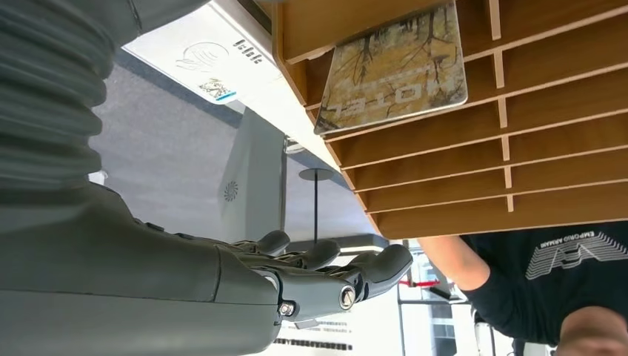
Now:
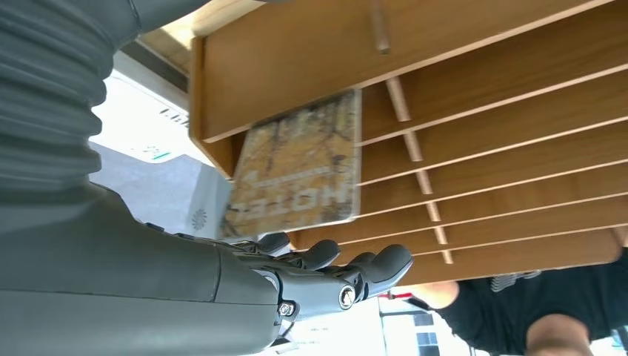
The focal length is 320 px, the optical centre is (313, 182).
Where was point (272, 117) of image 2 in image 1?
[360, 34]
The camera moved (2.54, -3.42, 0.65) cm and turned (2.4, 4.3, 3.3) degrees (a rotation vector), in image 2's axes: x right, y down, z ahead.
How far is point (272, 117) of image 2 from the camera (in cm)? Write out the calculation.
Same point in image 1: (360, 34)
Lens distortion: small
With the camera's turn undone = (360, 34) rotated by (-2.4, -4.3, -3.3) degrees = (327, 49)
Disparity in y = 49 - 117 = -68 px
Pixels from centre = 49 - 182 = -133 px
Depth = (focal length * move down - pixels from centre * move ahead) / disparity = (320 * (-3.42) - (-133) * 0.65) / (-68) = (-1094.4 - (-86.45)) / (-68) = -1007.95 / (-68) = 14.8 cm
